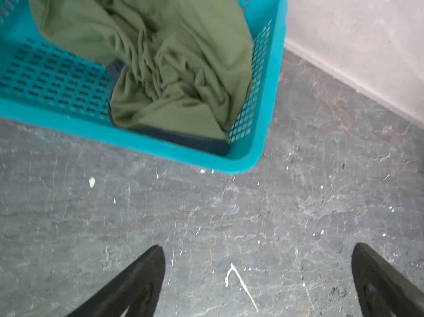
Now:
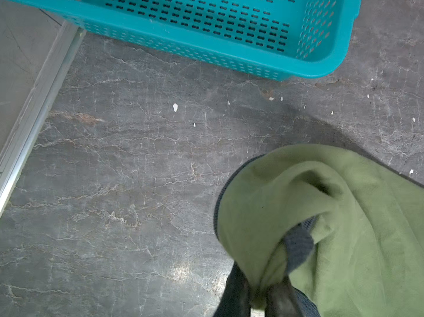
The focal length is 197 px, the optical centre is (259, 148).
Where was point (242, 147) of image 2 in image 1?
[169, 222]
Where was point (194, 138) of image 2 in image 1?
[112, 216]
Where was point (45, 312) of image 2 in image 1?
out of view
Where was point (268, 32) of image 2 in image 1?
hidden
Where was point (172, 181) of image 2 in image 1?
[78, 272]
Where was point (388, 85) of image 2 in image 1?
[302, 159]
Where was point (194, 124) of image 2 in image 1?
[114, 201]
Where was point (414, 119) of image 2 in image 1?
[322, 187]
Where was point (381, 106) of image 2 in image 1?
[297, 176]
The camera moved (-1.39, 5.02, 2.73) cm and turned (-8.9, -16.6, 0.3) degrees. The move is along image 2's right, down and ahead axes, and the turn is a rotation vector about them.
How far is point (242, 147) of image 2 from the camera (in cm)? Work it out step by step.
In image 1: (169, 222)
Lens distortion: small, but non-square pixels can throw off triangulation
Depth ~ 26.5 cm
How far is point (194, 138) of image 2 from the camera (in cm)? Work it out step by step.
In image 1: (112, 216)
Lens distortion: small, but non-square pixels can throw off triangulation
Depth ~ 26.4 cm
